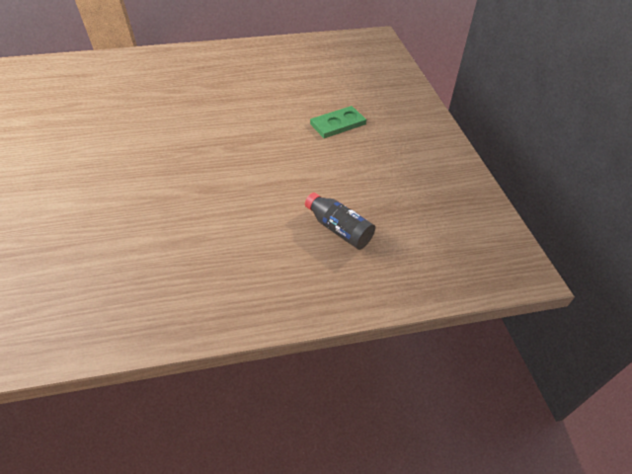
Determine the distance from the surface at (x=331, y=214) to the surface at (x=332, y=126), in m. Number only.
0.29
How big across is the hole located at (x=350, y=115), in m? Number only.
0.03
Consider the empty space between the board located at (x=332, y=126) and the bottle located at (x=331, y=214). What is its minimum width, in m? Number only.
0.20
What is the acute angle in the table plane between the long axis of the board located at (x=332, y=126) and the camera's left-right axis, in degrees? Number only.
29
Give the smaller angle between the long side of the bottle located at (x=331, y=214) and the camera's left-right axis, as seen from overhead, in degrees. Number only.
43
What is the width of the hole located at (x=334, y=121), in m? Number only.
0.03
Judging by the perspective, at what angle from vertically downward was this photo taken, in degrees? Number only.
41
